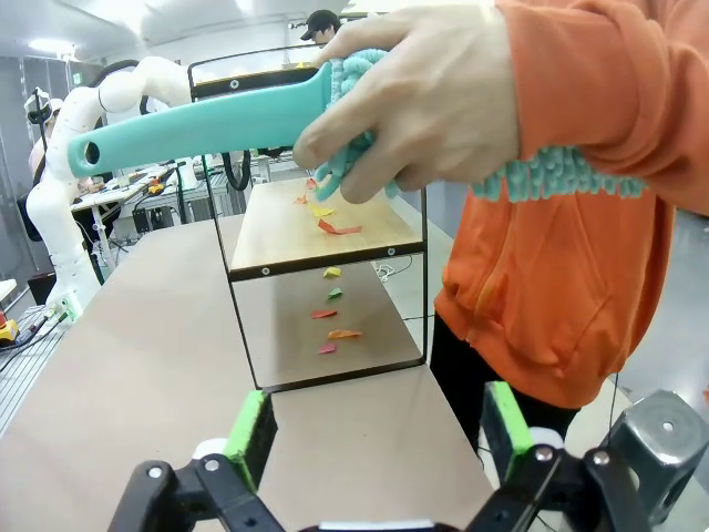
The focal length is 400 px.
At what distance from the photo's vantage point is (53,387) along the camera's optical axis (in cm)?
47.3

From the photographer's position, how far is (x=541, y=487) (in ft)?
0.267

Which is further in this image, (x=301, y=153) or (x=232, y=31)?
(x=232, y=31)

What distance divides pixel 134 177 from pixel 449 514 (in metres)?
3.189

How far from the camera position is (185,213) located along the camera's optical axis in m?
2.313

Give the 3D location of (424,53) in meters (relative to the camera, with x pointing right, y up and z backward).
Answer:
(0.030, 0.090, -0.145)

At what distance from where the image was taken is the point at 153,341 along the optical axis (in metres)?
0.575

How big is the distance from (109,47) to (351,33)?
16.821 feet

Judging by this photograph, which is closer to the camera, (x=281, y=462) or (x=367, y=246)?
(x=281, y=462)

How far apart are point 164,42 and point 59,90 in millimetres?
1363

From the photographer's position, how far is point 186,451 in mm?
374

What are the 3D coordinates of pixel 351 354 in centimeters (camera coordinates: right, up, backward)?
(-0.1, -10.3, -51.1)

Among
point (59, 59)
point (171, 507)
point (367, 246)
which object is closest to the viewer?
point (171, 507)

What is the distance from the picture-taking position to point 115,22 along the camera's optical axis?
3.242 meters

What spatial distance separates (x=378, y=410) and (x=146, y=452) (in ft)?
0.864

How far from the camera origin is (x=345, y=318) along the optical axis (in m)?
0.592

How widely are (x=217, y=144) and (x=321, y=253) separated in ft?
0.712

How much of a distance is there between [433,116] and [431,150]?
0.015 meters

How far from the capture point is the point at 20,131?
102.92 inches

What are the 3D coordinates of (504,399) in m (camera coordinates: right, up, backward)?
(0.051, -0.042, -0.124)

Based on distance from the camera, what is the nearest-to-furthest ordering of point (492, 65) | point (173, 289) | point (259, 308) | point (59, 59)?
point (492, 65)
point (259, 308)
point (173, 289)
point (59, 59)

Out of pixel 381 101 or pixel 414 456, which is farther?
pixel 414 456

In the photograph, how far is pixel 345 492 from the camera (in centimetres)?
32.3
